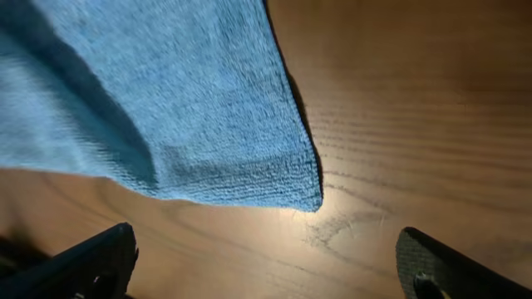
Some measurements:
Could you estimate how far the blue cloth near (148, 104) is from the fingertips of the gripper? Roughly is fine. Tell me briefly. The blue cloth sits 0.16 meters from the gripper's fingertips.
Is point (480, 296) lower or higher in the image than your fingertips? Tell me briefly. In the image, point (480, 296) appears lower than the fingertips.
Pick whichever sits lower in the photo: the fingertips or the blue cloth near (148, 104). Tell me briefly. The fingertips are lower in the photo.
